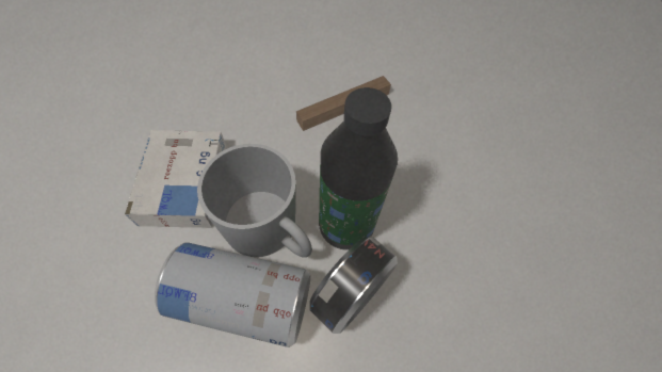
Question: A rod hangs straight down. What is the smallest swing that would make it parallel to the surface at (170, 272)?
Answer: ~86 deg.

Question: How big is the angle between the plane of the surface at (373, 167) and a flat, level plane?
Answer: ~66 deg.

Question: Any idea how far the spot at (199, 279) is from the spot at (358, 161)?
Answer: ~6.5 inches.

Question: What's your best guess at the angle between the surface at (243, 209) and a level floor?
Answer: ~0 deg.

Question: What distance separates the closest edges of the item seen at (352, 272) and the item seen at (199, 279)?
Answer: ~0.2 inches.

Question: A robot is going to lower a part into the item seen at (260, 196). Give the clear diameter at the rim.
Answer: ~3.1 inches.

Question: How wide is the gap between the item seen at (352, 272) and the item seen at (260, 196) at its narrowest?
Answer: ~1.1 inches.

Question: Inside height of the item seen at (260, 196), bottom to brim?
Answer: ~3.2 inches.

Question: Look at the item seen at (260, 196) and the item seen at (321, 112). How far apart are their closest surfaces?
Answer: ~3.6 inches.

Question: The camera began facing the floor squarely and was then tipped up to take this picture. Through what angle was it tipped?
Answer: ~29 deg.

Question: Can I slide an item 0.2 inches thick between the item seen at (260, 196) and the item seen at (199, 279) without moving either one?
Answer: Yep.

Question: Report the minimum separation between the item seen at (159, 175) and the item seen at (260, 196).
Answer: ~0.4 inches.

